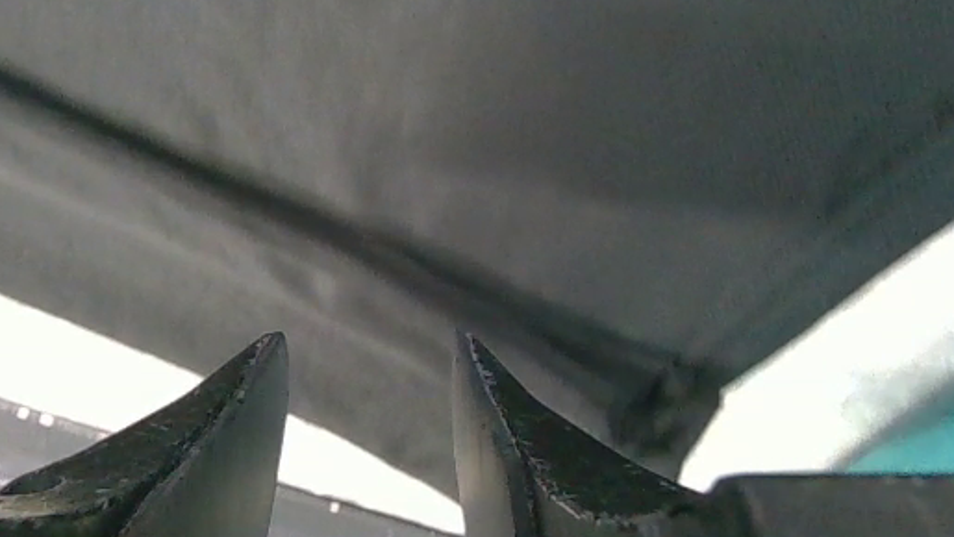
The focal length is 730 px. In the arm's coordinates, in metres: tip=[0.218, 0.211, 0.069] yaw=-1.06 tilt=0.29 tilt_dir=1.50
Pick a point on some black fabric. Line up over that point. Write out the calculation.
Black fabric: at (634, 69)
Where the gripper would land: (427, 193)
Error right in the picture: about 0.044 m
Error up in the picture: about 0.040 m
Picture right, in the arm's axes = (cos(yaw), sin(yaw)) = (cos(-1.06), sin(-1.06)) = (0.489, -0.872)
Picture up, in the arm's axes = (-sin(yaw), cos(yaw)) = (0.872, 0.489)
Move = error right * picture right + error up * picture up = 0.044 * (0.489, -0.872) + 0.040 * (0.872, 0.489) = (0.056, -0.019) m
New position = tip + move = (0.218, 0.211) + (0.056, -0.019) = (0.274, 0.192) m
Distance to move = sqrt(0.056^2 + (-0.019)^2) = 0.059 m
Lined up before moving (within 0.02 m)? 0.059 >= 0.02, so no
